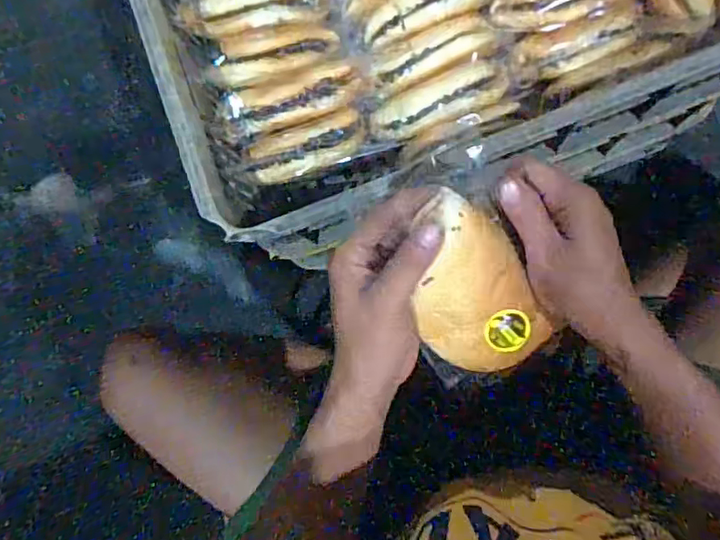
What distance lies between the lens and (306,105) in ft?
1.984

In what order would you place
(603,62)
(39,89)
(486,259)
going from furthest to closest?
(39,89) → (603,62) → (486,259)

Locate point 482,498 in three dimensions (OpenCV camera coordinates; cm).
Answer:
(8.7, 16.4, 41.4)

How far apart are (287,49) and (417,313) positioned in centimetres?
38.5

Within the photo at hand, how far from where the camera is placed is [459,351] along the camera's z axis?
0.394 m

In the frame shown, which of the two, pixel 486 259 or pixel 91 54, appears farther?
pixel 91 54

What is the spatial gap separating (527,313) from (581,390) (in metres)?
0.071

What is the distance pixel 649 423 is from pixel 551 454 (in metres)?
0.068

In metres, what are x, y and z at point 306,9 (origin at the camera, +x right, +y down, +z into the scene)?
(-0.059, -0.288, 0.639)

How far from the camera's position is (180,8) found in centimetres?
63.7

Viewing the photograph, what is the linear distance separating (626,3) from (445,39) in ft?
0.597

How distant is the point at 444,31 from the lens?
0.600 meters

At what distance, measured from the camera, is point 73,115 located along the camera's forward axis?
1133 millimetres

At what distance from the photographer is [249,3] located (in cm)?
62.3

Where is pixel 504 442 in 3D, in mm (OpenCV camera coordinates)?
(105, 124, 418)

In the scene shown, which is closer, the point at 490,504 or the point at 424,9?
the point at 490,504

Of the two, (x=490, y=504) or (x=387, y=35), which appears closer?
(x=490, y=504)

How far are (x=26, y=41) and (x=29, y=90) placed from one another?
0.088 m

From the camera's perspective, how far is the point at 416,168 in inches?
20.50

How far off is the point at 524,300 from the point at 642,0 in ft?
1.335

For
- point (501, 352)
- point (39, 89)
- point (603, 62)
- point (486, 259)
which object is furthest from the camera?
point (39, 89)

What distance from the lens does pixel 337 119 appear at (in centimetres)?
62.1

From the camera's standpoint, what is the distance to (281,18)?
0.617 m
